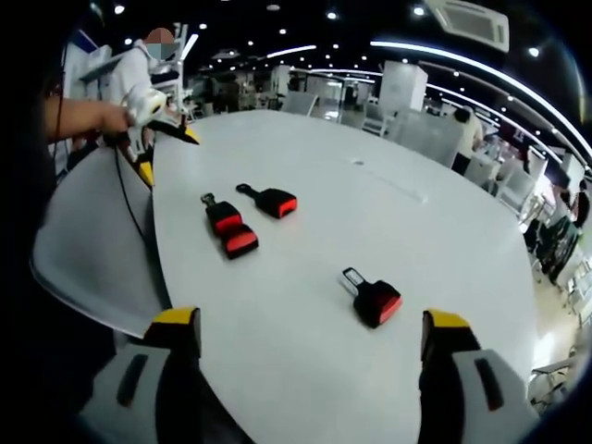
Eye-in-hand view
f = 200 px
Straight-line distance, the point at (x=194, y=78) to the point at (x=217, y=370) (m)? roughly 6.326 m
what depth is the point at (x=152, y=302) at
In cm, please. Looks like 18.4 cm.
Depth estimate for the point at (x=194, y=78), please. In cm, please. Close to 369.6 cm.
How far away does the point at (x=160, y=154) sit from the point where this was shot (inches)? 24.7 in.
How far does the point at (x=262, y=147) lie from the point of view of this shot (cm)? Around 66.9 cm.
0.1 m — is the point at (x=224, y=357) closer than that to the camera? No
